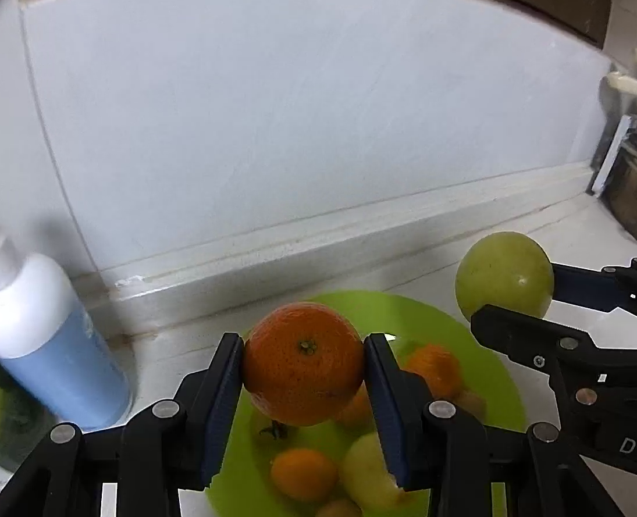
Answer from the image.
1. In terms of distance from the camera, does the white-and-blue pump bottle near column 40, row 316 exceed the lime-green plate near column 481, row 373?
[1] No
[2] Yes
[1]
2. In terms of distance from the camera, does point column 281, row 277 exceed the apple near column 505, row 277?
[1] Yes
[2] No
[1]
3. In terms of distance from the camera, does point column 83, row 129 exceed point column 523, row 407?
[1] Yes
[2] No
[2]
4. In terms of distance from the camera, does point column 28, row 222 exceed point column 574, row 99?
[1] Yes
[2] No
[2]
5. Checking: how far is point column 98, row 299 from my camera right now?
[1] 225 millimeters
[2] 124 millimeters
[1]
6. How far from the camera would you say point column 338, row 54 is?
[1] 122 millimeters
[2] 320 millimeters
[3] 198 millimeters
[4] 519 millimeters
[3]
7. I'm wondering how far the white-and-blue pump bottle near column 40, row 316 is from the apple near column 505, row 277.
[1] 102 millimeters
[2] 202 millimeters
[2]
